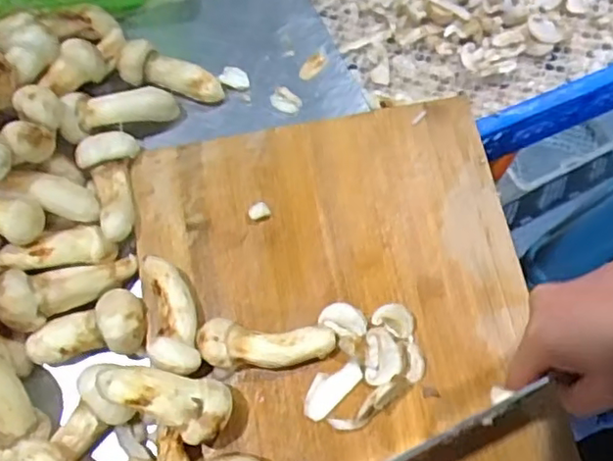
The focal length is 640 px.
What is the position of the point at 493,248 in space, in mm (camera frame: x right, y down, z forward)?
(139, 14, 475)

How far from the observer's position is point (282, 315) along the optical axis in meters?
0.463

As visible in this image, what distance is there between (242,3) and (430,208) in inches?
10.38

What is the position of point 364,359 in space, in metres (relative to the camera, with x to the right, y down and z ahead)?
(0.041, 0.090, 0.443)

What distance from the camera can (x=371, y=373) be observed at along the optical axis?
44.2 cm

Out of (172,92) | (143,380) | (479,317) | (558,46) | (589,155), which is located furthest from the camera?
(589,155)

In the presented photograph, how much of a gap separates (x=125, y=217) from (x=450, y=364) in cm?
25.9

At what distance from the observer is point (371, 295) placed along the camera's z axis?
0.465 meters

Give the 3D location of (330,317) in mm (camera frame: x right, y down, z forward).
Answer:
(17, 61, 450)

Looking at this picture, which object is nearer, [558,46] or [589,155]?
[558,46]

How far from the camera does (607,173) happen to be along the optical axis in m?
1.356

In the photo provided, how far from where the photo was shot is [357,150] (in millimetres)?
505

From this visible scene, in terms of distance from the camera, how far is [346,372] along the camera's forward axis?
0.445 m

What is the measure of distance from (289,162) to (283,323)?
125 mm

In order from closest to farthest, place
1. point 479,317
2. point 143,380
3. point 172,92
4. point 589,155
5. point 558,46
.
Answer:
point 143,380 → point 479,317 → point 172,92 → point 558,46 → point 589,155

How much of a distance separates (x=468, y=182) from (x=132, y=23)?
33.2 cm

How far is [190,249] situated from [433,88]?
359 mm

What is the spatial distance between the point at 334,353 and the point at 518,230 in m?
0.980

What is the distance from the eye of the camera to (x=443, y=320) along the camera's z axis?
0.457 m

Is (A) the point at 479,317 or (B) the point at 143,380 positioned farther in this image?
(A) the point at 479,317

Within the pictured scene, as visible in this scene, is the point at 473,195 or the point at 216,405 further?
the point at 473,195

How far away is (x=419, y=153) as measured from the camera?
50.3 cm

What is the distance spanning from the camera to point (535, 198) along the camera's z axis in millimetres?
1349
